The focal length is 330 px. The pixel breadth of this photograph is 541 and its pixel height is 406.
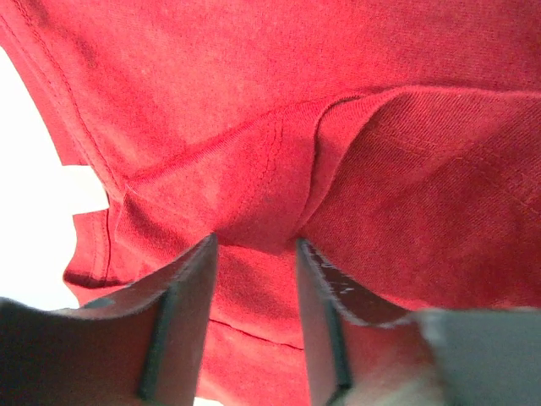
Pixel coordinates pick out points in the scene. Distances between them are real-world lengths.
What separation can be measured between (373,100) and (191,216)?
0.09 m

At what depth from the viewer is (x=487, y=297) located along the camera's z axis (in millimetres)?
131

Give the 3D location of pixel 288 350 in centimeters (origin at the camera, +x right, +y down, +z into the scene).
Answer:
(1.1, 7.9, 18.0)

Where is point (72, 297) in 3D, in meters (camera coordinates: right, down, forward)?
(-0.146, 0.068, 0.243)

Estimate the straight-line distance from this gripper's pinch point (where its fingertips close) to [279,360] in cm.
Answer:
8.0

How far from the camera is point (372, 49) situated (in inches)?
4.09

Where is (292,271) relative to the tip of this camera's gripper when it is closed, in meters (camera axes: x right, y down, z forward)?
(0.017, 0.013, 0.006)

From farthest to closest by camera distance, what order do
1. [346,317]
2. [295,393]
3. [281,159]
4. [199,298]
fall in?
[295,393]
[281,159]
[199,298]
[346,317]

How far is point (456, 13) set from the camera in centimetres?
9.3

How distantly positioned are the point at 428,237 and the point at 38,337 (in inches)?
5.05

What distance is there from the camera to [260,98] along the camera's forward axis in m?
0.12

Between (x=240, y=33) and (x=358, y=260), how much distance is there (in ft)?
0.33

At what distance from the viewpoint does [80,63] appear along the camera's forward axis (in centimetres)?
13.2

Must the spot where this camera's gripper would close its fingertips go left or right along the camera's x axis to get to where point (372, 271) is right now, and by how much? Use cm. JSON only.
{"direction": "right", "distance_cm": 5.0}

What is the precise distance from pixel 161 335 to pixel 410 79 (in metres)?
0.10

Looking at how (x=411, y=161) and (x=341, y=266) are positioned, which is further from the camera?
(x=341, y=266)

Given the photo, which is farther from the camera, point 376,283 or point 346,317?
point 376,283

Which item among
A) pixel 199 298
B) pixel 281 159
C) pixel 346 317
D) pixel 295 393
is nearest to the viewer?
pixel 346 317

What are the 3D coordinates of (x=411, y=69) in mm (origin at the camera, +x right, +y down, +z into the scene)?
(45, -42, 103)

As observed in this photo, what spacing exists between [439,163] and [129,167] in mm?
128

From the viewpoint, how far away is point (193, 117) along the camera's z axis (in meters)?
0.14

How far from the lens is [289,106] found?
0.12 meters

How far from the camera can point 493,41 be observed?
0.09m

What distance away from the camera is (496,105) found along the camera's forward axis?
99 mm

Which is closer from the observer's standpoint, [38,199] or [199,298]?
[199,298]

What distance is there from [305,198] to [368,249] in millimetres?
35

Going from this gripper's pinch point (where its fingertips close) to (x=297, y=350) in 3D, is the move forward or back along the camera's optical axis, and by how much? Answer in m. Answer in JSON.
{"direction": "forward", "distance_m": 0.028}
